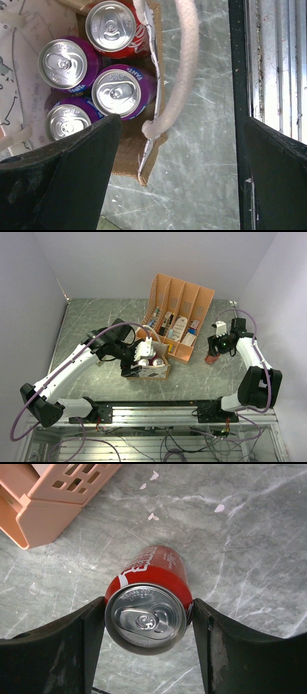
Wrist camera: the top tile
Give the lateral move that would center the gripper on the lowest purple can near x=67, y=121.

5.1 inches to the left

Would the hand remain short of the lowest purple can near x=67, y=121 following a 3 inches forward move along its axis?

no

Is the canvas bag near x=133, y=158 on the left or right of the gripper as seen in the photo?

left

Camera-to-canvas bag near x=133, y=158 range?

10.0 inches

